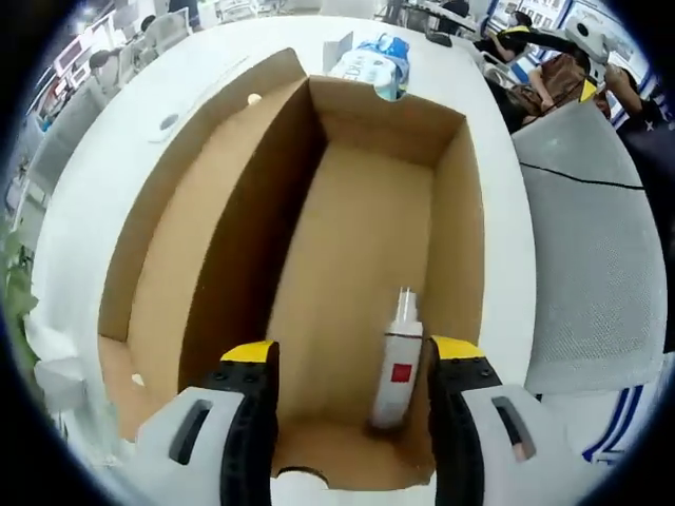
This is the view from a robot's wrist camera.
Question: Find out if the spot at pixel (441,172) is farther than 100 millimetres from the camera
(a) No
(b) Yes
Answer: b

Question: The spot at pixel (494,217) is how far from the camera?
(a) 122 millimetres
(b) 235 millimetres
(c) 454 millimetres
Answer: b

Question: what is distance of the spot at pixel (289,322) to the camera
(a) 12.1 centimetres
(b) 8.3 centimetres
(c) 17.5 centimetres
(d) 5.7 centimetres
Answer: c

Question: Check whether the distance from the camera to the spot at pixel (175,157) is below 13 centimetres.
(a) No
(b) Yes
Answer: a

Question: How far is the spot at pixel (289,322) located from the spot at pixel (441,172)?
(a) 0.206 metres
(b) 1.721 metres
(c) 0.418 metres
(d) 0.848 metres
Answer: a

